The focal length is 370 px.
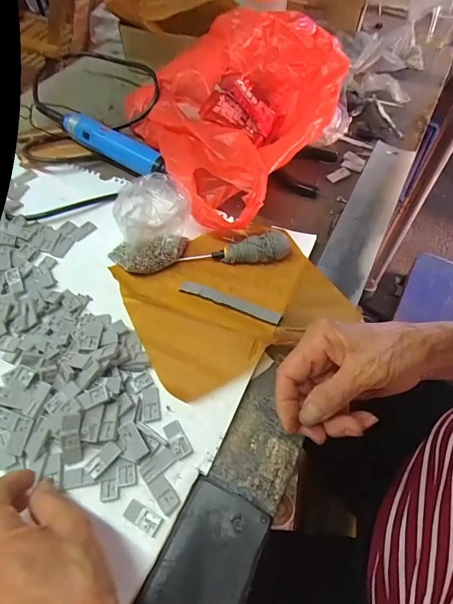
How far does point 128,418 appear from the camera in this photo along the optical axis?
0.953ft

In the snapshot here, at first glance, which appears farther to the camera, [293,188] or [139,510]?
[293,188]

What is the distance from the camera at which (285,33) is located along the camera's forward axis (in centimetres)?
48.7

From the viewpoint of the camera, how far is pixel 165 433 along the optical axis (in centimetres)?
29.3

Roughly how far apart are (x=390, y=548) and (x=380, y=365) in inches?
6.58

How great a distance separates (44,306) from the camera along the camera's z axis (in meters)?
0.36

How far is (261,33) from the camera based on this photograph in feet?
1.61

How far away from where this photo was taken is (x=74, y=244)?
1.377 ft

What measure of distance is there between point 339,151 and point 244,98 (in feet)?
0.48

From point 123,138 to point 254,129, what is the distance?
0.17m

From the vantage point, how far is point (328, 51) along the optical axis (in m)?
0.45

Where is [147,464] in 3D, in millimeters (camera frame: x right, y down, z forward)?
(-61, 125, 282)

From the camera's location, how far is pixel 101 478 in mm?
276

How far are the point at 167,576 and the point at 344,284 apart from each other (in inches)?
11.12

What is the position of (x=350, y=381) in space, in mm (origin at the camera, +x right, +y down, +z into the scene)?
(79, 51, 236)

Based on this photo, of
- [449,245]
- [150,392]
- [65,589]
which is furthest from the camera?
[449,245]

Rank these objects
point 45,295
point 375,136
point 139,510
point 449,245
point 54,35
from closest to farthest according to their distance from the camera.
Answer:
point 139,510 → point 45,295 → point 375,136 → point 54,35 → point 449,245

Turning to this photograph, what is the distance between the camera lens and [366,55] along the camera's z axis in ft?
1.96

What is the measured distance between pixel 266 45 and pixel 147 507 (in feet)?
1.85

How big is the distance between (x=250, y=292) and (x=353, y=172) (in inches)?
9.38

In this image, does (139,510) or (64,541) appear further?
(139,510)

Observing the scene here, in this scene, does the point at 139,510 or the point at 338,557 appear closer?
the point at 139,510

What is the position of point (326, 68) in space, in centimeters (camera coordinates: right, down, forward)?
(12.2, -28.4, 44.8)
